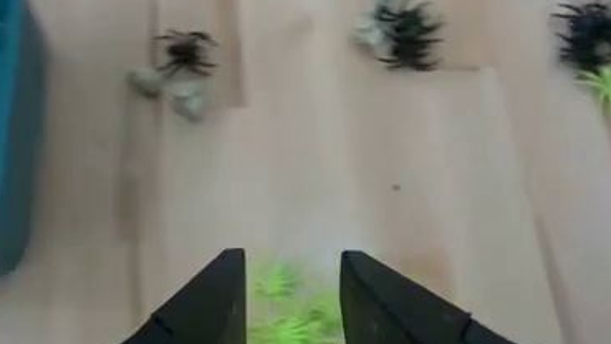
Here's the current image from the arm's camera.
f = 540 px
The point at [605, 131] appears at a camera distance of 281 millimetres.
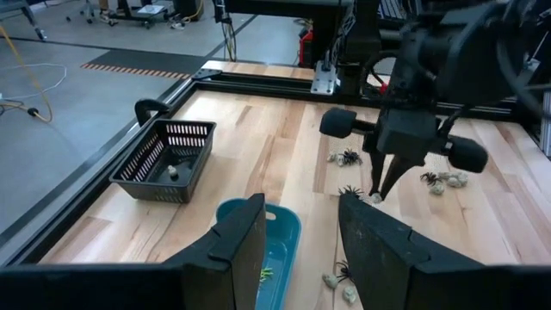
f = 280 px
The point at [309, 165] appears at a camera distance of 475 millimetres.
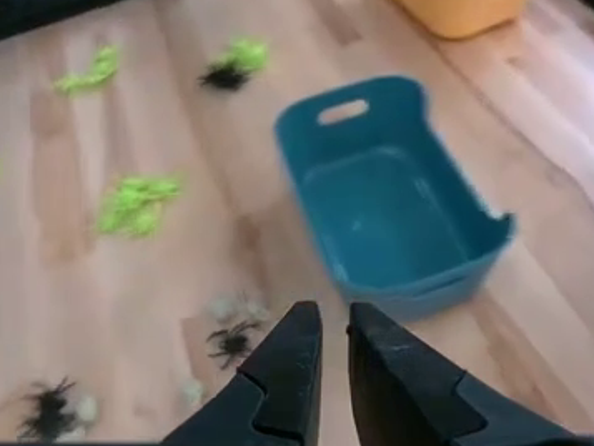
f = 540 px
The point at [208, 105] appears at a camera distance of 460 millimetres.
